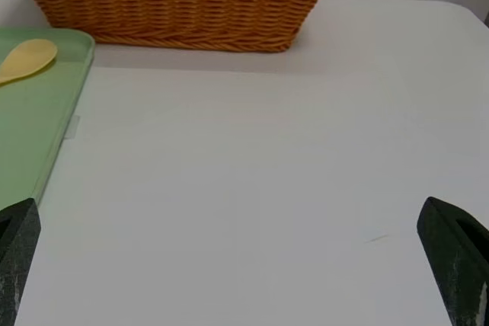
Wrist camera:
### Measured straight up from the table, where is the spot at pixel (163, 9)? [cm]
3.9

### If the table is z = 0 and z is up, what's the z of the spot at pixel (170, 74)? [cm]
0.0

